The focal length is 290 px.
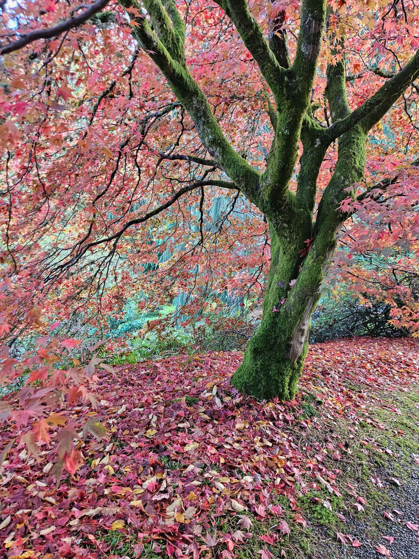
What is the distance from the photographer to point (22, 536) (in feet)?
6.17

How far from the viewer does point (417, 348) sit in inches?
268

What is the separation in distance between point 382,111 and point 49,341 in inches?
144

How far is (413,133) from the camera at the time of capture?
6645mm

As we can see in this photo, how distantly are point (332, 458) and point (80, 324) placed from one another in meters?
5.24

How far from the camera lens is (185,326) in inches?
257

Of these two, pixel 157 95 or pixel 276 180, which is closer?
pixel 276 180

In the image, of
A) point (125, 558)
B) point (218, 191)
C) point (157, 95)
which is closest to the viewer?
point (125, 558)

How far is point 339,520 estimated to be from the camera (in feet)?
7.41

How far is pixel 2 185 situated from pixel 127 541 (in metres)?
5.60

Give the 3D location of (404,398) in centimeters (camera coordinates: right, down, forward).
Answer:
(290, 176, 428)

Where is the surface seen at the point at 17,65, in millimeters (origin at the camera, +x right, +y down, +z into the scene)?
(-1517, -1695, 2309)

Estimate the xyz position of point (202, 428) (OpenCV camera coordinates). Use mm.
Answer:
(-75, 1501, 2901)

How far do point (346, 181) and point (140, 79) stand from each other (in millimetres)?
4114

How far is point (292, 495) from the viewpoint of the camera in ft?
7.72

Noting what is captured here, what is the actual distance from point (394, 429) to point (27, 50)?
5.69m

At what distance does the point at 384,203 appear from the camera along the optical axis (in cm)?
268

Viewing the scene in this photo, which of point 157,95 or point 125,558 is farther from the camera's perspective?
point 157,95

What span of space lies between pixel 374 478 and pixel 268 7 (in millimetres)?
4594

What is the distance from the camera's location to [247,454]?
2651mm

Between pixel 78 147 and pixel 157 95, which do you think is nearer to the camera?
pixel 78 147

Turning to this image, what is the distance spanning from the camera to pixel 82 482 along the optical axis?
2293 mm

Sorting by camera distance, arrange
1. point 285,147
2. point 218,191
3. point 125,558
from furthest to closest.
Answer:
point 218,191, point 285,147, point 125,558
